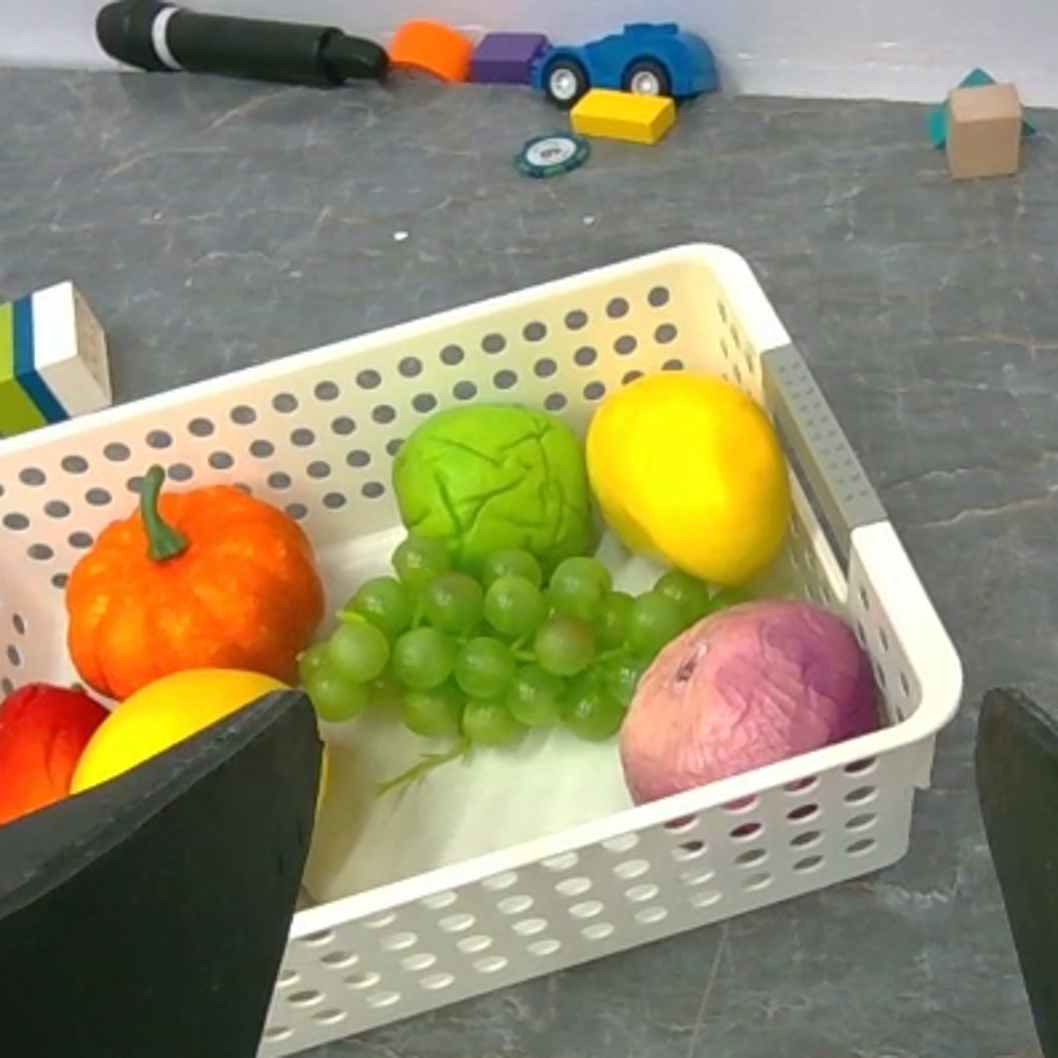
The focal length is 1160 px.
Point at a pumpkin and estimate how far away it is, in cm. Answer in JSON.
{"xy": [195, 595], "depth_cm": 36.1}
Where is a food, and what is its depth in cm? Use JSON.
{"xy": [752, 694], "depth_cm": 28.9}
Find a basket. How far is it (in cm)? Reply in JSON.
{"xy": [526, 875], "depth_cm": 26.6}
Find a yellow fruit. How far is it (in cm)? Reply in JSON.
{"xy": [683, 449], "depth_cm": 33.8}
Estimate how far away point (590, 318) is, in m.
0.40
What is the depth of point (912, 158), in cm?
55.5
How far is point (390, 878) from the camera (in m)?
0.34
